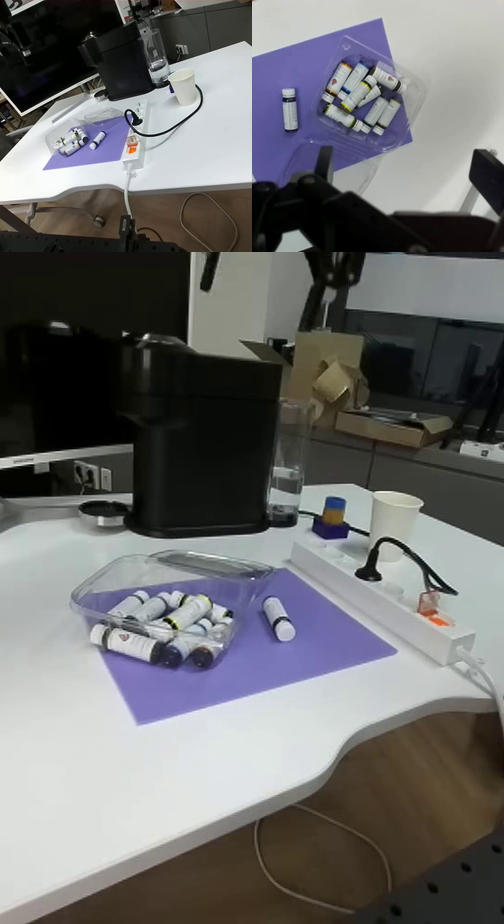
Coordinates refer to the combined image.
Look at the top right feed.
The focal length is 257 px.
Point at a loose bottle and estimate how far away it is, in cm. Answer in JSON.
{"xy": [290, 110], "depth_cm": 45.0}
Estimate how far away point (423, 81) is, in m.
0.522
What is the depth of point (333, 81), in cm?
45.6
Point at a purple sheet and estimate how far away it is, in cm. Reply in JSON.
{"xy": [252, 90], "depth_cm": 45.0}
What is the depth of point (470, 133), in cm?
58.6
